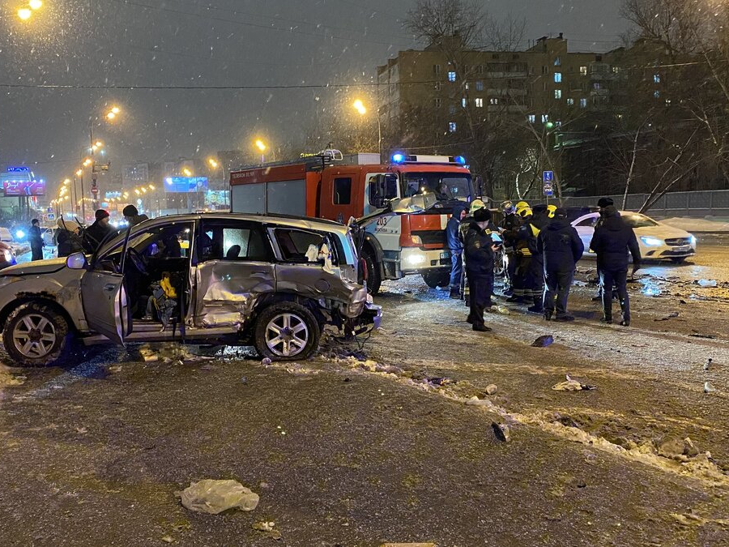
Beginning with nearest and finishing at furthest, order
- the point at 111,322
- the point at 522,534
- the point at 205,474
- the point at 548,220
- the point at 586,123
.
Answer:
1. the point at 522,534
2. the point at 205,474
3. the point at 111,322
4. the point at 548,220
5. the point at 586,123

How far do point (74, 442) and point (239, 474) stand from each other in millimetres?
1410

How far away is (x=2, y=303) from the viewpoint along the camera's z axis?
6549 mm

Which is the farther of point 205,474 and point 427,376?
point 427,376

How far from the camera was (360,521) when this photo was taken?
3.48 m

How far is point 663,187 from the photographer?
4161cm

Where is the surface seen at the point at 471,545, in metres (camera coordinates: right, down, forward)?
(0.53, 1.37, 3.24)

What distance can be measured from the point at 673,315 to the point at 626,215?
907 centimetres

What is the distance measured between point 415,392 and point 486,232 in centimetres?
360

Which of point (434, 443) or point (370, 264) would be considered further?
point (370, 264)

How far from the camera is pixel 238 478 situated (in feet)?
13.1

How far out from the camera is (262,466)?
4181 millimetres

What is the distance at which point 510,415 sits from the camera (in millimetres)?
5256

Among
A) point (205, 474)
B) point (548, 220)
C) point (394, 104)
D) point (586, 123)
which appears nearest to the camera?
point (205, 474)

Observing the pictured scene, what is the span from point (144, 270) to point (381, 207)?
6848 mm

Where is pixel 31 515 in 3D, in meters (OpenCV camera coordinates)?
(-1.86, 1.35, 3.42)

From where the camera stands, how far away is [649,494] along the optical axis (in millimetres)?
3848

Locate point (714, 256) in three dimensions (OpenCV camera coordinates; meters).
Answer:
(9.88, -0.48, 18.66)

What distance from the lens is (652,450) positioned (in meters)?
4.53

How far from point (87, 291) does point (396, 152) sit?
28.0ft

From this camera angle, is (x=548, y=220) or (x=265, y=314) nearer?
(x=265, y=314)

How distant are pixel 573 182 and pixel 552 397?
183ft

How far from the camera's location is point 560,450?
14.8 feet
